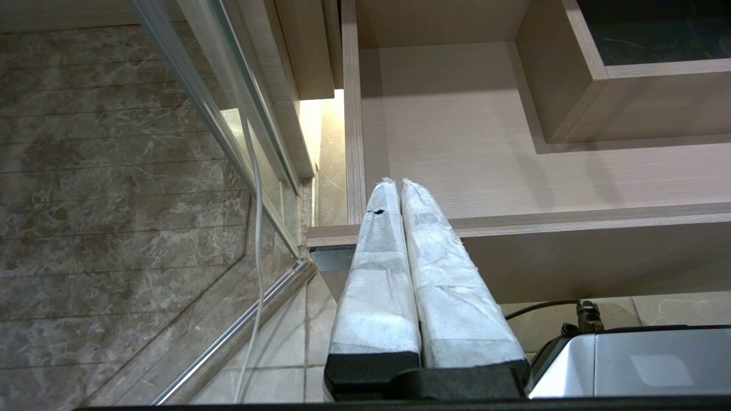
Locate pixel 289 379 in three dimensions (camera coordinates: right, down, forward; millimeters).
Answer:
(-110, 246, 543)

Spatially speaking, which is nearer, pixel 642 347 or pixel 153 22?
pixel 153 22

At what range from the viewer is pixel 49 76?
780mm

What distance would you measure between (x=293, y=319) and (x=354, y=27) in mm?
428

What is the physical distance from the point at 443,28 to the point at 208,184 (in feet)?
1.562

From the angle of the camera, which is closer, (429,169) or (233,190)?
(429,169)

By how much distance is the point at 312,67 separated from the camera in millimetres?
508

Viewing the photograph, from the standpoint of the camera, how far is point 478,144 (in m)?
0.484

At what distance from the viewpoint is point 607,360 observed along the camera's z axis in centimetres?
37.1

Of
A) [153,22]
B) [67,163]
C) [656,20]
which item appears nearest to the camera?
[153,22]

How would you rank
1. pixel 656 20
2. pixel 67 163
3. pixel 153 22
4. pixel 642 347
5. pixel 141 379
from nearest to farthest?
pixel 153 22
pixel 642 347
pixel 141 379
pixel 656 20
pixel 67 163

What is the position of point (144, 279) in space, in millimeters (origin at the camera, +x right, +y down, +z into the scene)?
(-352, 106, 590)

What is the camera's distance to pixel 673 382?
1.186 feet

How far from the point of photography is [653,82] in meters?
0.385

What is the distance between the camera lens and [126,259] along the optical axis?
604 mm

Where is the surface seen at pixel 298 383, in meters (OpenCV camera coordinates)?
(-0.096, 0.251, 0.540)

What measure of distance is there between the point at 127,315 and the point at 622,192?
2.369 ft

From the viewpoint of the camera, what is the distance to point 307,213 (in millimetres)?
640

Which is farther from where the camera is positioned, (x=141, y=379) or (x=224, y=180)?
(x=224, y=180)

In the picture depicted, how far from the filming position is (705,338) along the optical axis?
379 millimetres

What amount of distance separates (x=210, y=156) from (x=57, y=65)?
43.9cm

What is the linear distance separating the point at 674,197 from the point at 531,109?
0.670ft

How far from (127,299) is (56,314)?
0.107m
